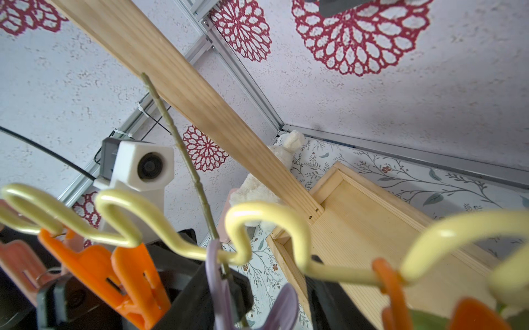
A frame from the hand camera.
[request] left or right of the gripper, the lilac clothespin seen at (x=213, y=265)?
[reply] left
